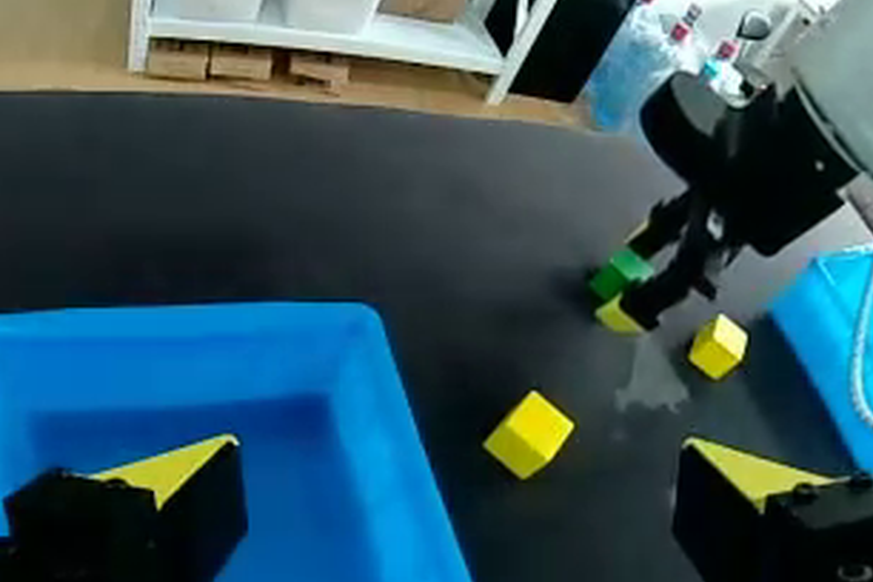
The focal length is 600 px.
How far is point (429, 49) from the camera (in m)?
1.659
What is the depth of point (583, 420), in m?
0.343
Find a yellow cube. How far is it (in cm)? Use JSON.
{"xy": [534, 429], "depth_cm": 29.4}
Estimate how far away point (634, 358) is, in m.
0.395
